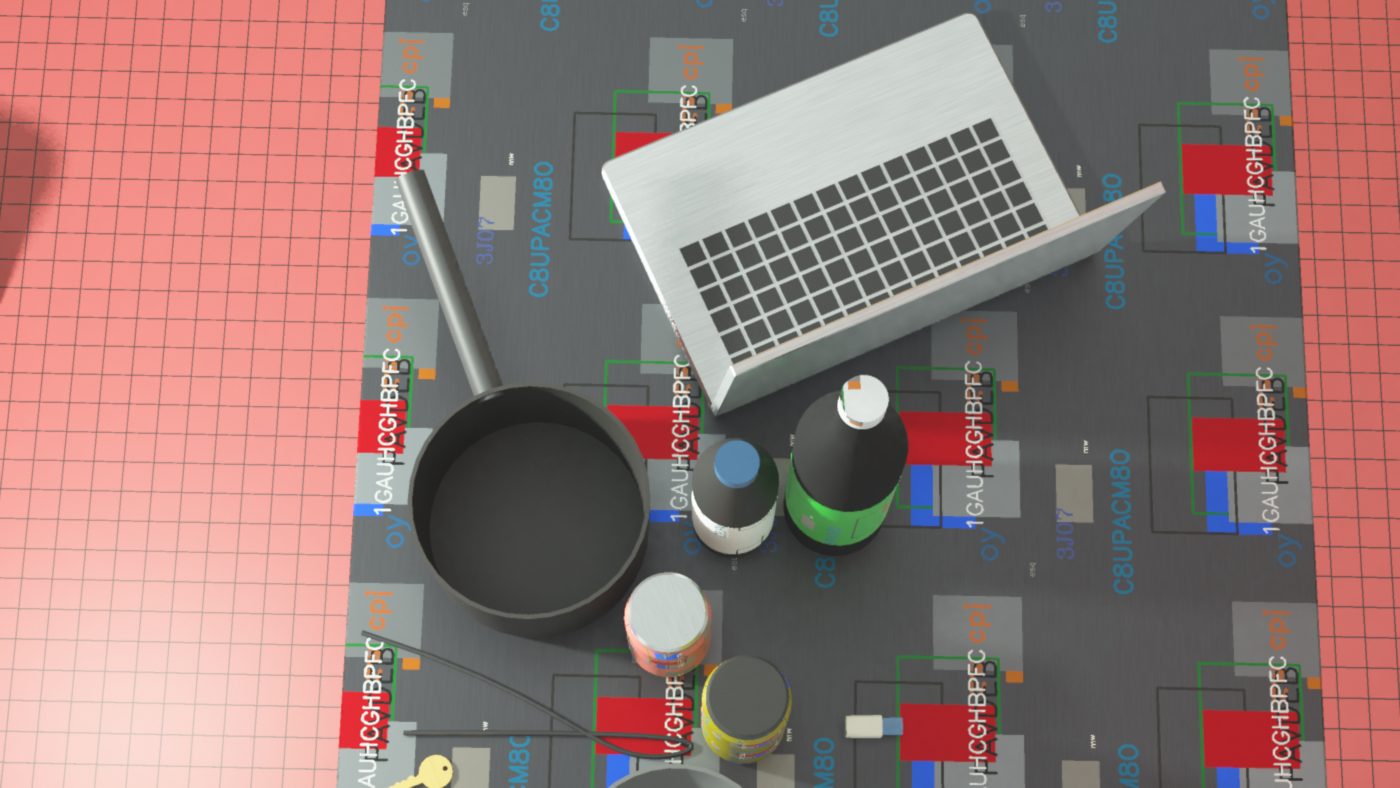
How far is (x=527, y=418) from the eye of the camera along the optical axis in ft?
5.618

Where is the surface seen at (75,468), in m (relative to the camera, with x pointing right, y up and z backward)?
(-0.708, -0.084, -2.617)

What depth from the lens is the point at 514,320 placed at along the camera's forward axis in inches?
68.88

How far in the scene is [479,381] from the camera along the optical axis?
1.638 metres

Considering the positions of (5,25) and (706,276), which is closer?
(706,276)

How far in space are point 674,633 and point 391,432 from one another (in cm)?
29.2

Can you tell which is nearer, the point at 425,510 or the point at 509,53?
the point at 425,510

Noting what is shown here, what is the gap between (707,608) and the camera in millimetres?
1586

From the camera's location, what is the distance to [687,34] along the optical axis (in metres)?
1.813

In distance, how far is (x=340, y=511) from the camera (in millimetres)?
2605

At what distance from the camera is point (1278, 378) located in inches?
68.51

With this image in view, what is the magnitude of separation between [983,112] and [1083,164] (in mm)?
87

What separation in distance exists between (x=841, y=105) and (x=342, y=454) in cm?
102.7

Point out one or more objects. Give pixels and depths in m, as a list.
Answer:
- pot (520, 479): 1.712 m

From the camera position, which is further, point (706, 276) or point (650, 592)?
point (706, 276)

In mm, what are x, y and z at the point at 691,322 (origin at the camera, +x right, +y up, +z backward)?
(-6, 54, -1737)

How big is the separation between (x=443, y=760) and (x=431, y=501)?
189 millimetres

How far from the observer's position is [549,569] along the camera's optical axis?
1694mm
